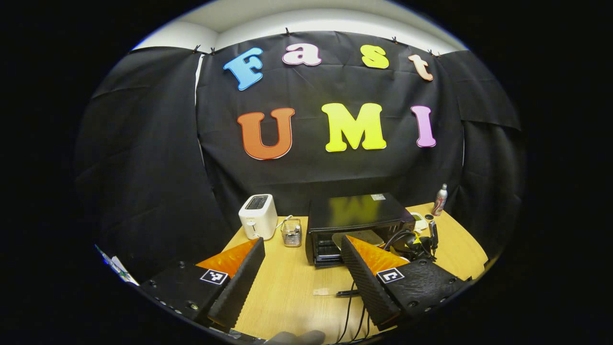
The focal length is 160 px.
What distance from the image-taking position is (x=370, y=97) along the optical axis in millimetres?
662

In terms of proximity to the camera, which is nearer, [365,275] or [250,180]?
[365,275]

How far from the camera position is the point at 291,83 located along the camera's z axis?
0.652 metres

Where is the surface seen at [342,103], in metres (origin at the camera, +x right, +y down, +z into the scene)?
(0.187, -0.419, 0.681)

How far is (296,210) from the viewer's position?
82.5 centimetres

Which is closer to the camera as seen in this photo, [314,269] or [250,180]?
[314,269]

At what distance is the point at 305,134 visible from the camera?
2.397 ft

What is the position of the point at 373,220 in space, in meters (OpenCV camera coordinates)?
(0.187, 0.138, 0.374)

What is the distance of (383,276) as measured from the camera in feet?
0.205

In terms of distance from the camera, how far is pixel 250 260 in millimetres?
98

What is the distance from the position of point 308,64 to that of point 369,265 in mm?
918

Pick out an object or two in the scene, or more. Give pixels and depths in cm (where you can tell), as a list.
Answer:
- can [439, 200]
- black oven [357, 213]: 42.1 cm
- small wire basket [290, 233]
- white toaster [257, 216]: 52.5 cm
- light wooden table [288, 288]: 33.4 cm

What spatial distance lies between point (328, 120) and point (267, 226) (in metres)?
0.620

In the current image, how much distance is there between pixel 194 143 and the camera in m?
0.637

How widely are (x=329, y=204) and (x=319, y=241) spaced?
0.508 ft

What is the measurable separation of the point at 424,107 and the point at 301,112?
0.741 meters

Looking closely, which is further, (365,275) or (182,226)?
(182,226)

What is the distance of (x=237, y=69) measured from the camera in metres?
0.605
